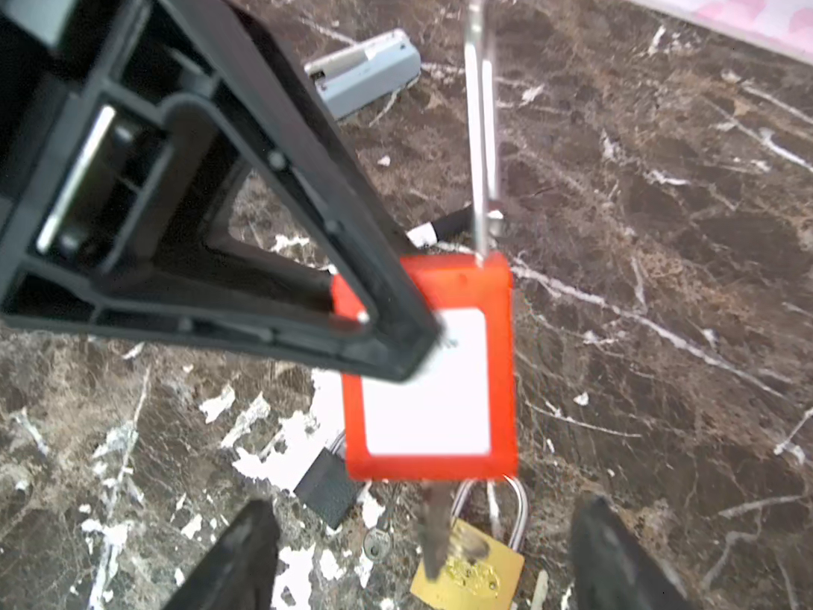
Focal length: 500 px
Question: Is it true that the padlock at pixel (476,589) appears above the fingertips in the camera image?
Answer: no

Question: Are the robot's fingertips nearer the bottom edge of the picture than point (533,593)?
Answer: no

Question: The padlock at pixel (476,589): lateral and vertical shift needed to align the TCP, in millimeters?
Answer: right by 29 mm, then down by 167 mm

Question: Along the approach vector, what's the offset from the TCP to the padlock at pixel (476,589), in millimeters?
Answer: 85 mm

